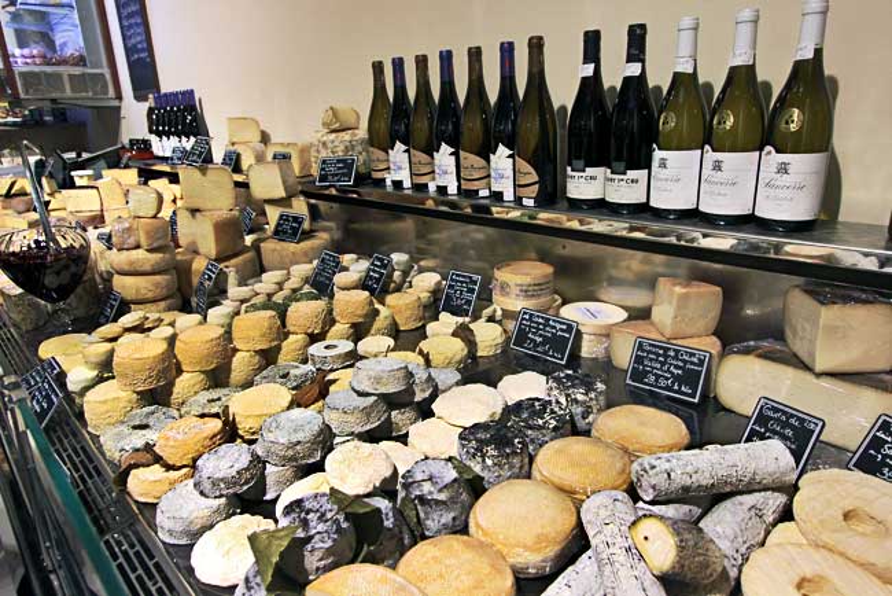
The camera is separated from the black chalkboard price sign seen at 669,370 by 973 millimeters.
The physical width of the small round cheese seen at 535,530 comes out to 111 millimeters.
The longest side of the green wine bottle seen at 734,135 is approximately 282 millimeters.
Measured along its longest side, the black chalkboard price sign seen at 669,370 is about 106 millimeters.
To fit around the green wine bottle seen at 734,135, the fingers should spread 69 millimeters.
